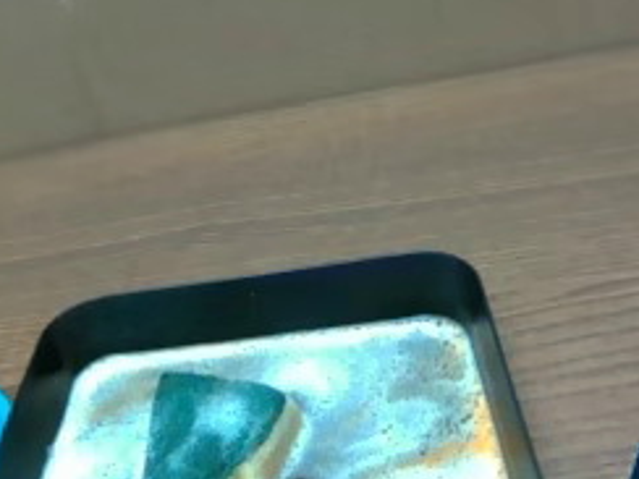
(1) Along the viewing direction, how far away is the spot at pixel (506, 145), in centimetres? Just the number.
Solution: 51.6
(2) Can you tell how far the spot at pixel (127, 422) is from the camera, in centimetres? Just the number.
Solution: 33.2
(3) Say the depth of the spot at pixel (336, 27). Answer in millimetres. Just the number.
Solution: 591
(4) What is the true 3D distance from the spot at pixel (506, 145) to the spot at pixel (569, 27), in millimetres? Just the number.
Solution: 136
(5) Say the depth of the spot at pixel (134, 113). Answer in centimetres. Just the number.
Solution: 62.5
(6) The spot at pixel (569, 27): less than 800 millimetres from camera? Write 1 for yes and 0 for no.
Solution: 1
